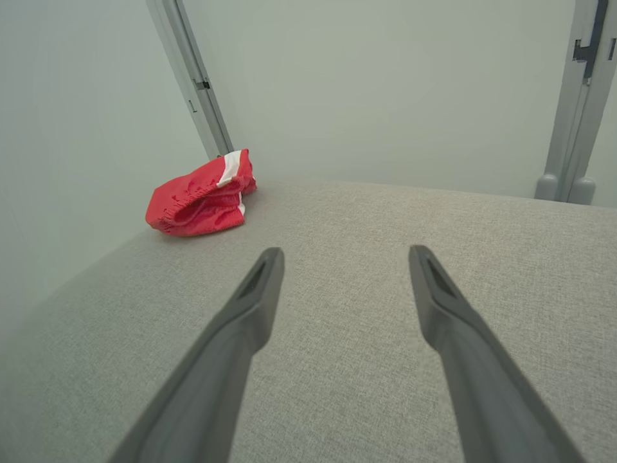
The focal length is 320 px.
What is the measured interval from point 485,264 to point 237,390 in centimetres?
29.0

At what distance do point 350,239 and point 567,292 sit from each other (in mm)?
214

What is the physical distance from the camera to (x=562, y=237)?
0.303 metres

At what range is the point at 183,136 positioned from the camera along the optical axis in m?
0.973

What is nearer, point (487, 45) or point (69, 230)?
point (487, 45)

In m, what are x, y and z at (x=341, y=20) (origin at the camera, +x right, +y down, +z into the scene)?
(0.076, -0.484, 0.715)

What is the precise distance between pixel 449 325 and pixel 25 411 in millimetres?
418

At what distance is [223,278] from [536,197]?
70.8cm

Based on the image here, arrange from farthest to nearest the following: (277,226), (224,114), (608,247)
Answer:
(224,114) > (277,226) > (608,247)

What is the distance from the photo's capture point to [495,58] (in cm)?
59.2

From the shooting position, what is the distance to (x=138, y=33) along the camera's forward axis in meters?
0.823

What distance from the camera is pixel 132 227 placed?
0.884 metres

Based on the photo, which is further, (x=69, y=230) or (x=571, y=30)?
(x=69, y=230)

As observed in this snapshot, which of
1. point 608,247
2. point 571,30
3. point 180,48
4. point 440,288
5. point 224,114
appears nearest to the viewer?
point 440,288

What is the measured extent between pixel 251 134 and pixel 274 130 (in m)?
0.102

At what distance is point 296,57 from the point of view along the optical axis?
829 mm

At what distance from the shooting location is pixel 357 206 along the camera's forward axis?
1.449 feet

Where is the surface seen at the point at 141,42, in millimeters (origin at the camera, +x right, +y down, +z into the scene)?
(-428, -486, 834)

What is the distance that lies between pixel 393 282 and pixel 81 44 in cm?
86.8

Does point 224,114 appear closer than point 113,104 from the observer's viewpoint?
No

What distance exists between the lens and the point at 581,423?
0.566 ft

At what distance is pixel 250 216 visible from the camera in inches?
19.08

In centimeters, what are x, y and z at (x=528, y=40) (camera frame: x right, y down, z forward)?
(41.1, -35.9, 54.8)
